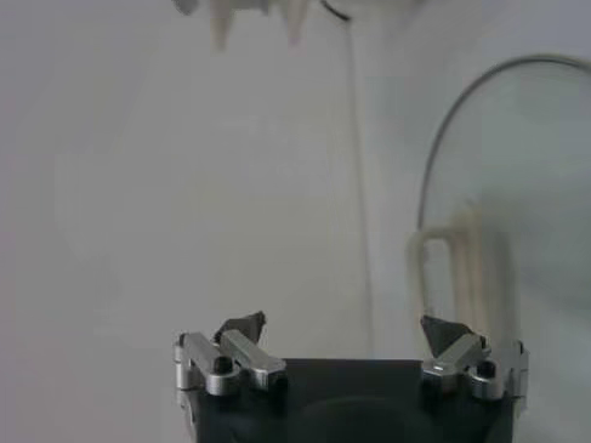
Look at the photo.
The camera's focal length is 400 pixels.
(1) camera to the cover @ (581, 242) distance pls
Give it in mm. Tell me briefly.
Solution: Roughly 204 millimeters.
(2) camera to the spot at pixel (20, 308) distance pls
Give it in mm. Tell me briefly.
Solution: Close to 601 millimeters.
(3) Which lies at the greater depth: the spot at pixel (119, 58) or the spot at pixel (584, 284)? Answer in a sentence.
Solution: I think the spot at pixel (119, 58).
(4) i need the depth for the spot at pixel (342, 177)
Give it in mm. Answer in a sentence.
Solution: The depth is 643 millimeters.
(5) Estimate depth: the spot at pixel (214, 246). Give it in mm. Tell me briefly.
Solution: 626 millimeters.
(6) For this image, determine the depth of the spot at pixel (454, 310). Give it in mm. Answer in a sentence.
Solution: It's roughly 336 millimeters from the lens.
